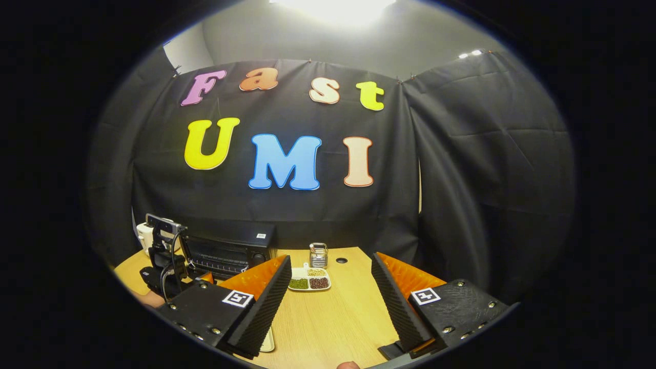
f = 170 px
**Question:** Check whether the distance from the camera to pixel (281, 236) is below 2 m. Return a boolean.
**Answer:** True

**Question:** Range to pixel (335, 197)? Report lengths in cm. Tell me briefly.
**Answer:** The distance from the camera to pixel (335, 197) is 75.4 cm.

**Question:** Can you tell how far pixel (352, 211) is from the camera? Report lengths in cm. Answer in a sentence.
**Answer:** From the viewpoint of this photo, pixel (352, 211) is 77.3 cm away.

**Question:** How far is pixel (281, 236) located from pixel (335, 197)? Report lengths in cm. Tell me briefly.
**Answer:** Between pixel (281, 236) and pixel (335, 197), the distance is 32.4 cm.

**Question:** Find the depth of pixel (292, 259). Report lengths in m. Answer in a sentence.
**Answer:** The estimated depth of pixel (292, 259) from the camera is 0.637 m.

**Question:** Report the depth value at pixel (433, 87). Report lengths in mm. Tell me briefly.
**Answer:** In camera coordinates, pixel (433, 87) has a depth of 665 mm.

